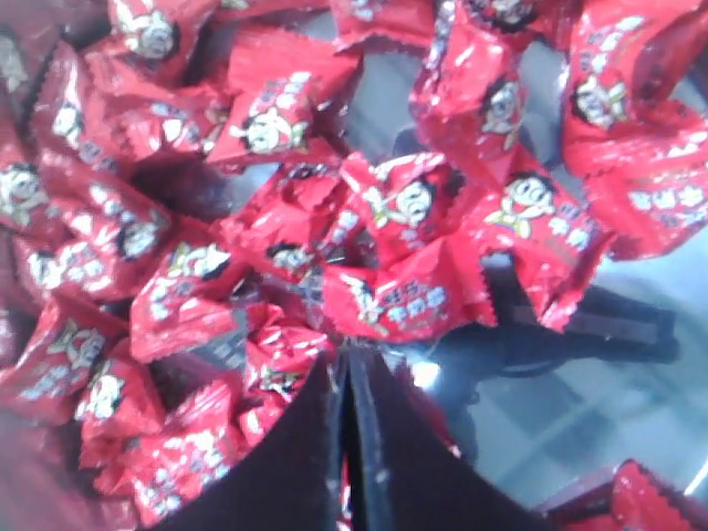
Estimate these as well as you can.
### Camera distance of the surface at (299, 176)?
14.0 centimeters.

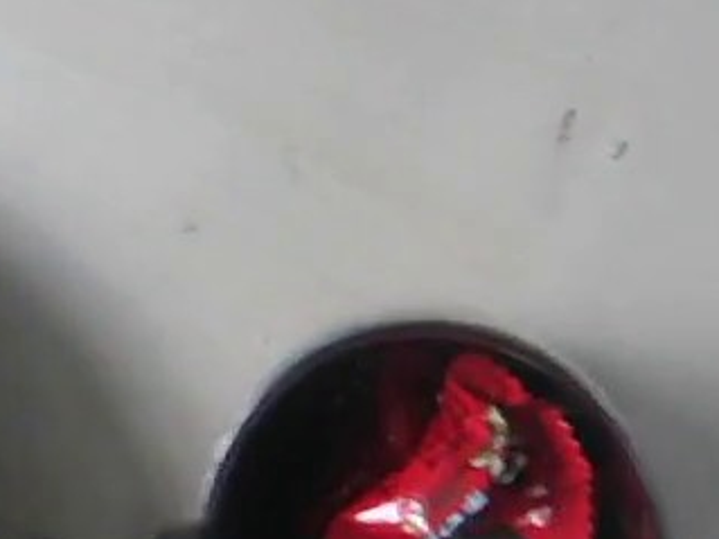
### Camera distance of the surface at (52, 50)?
24.1 centimeters.

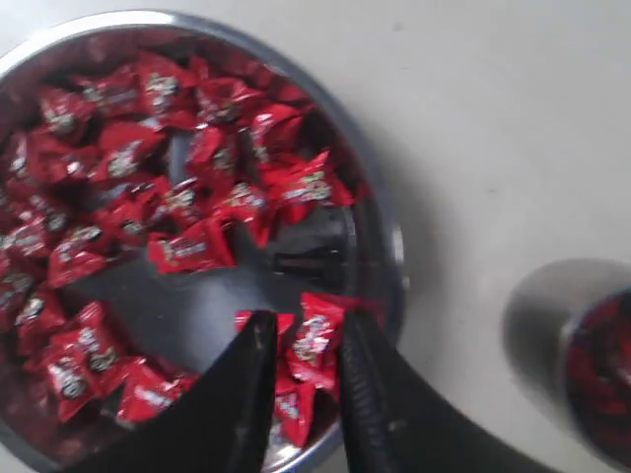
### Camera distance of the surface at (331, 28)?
25.2 centimeters.

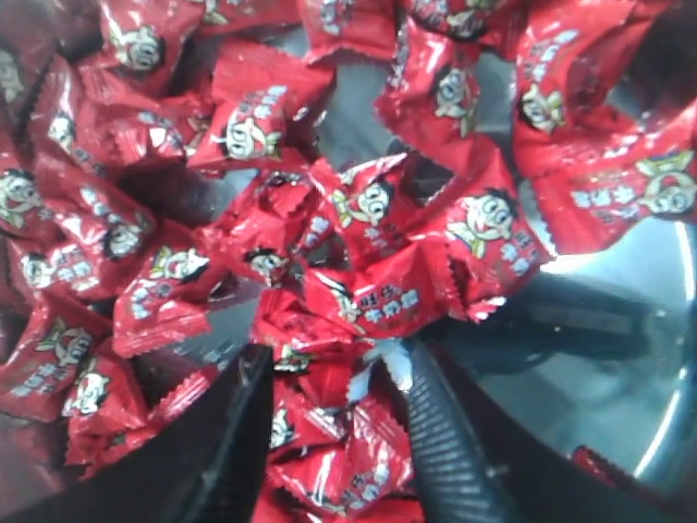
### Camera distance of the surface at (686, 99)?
11.5 centimeters.

